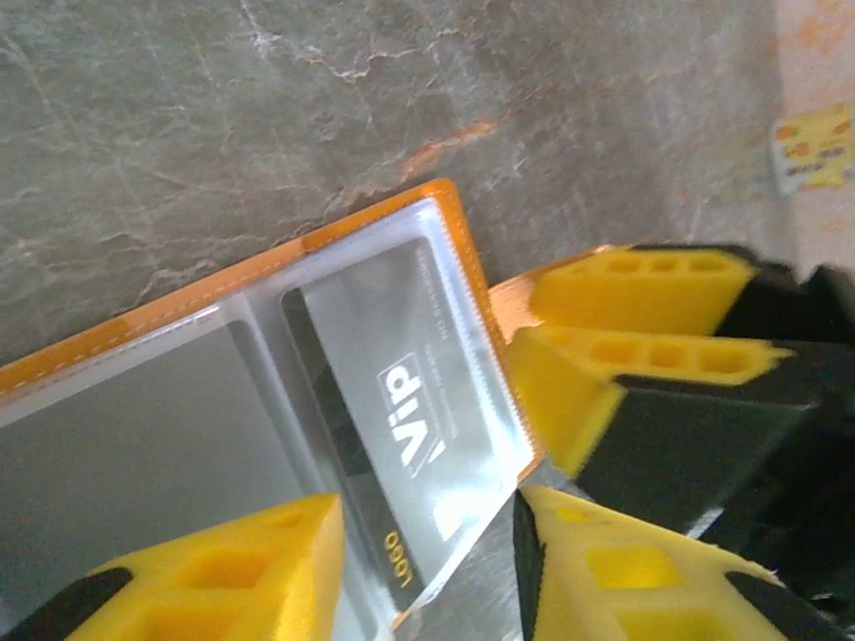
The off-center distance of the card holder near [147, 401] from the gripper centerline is 55 millimetres to the left.
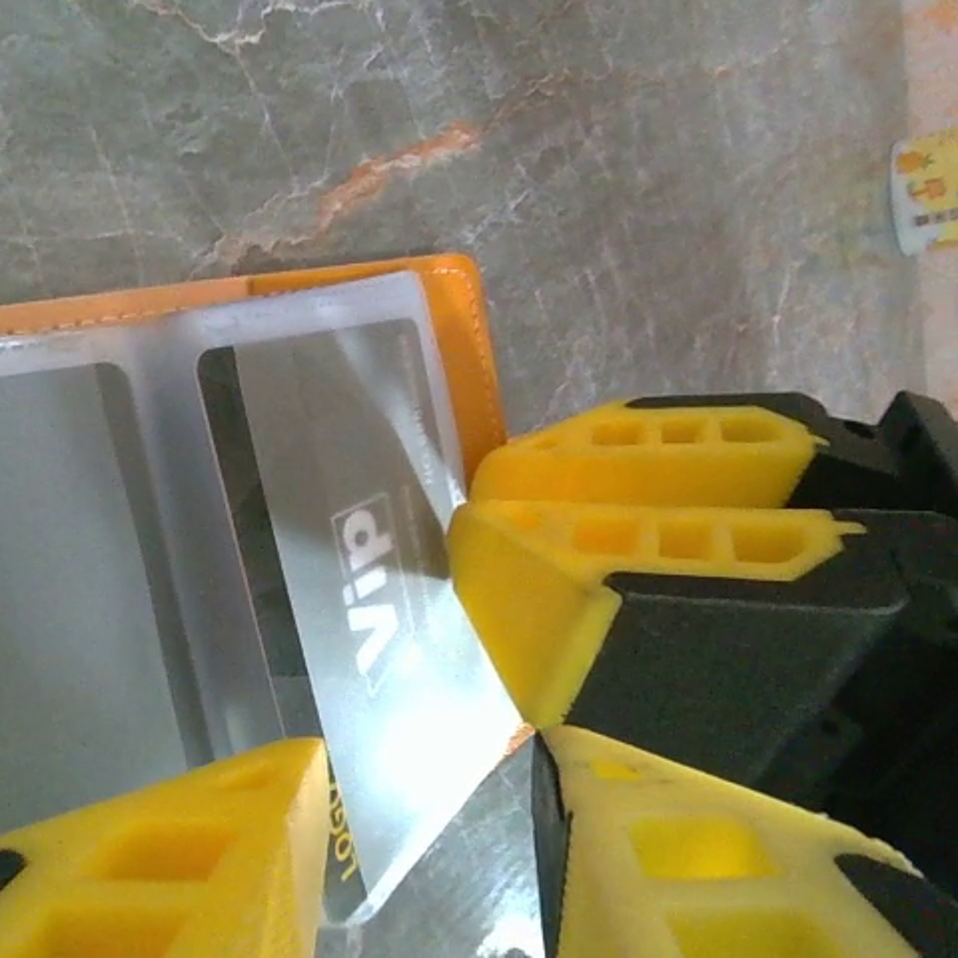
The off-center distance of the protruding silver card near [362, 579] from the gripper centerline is 11 millimetres to the left.
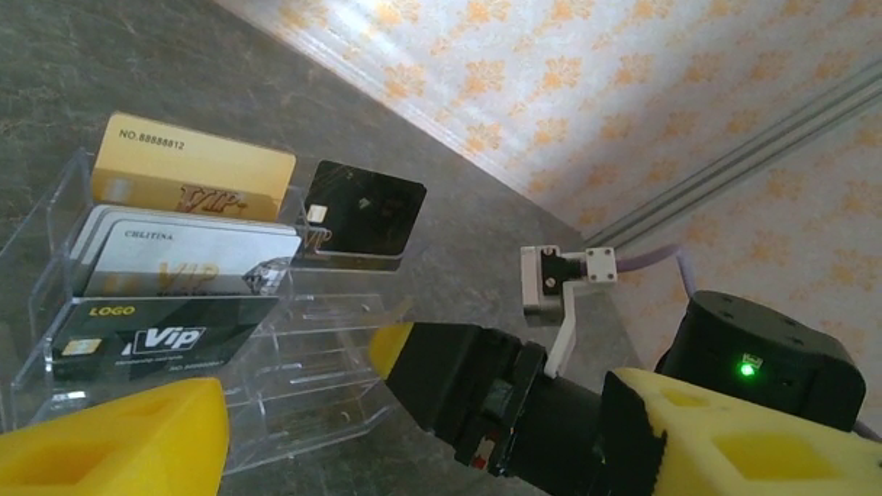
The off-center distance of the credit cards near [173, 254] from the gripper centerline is 93 millimetres to the left.
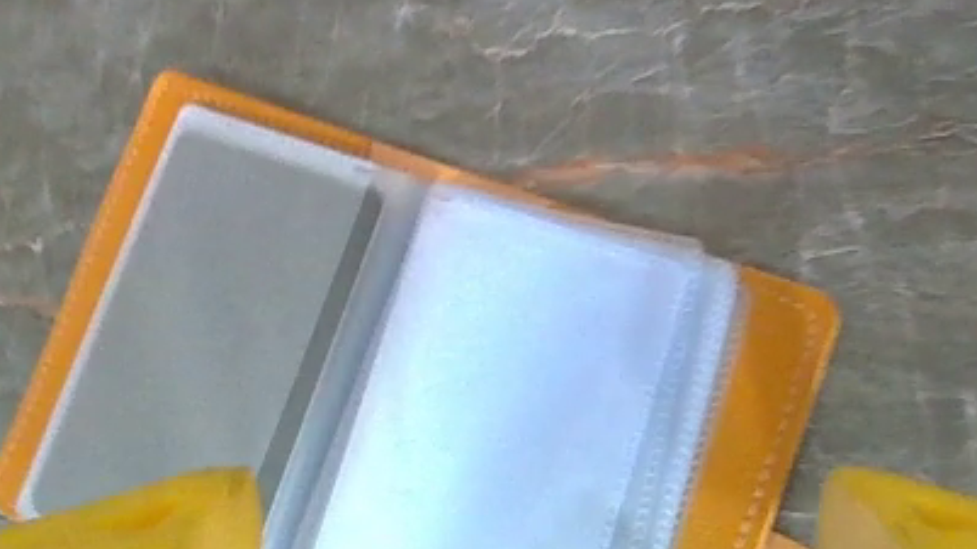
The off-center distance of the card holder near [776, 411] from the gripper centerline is 41 millimetres to the right.
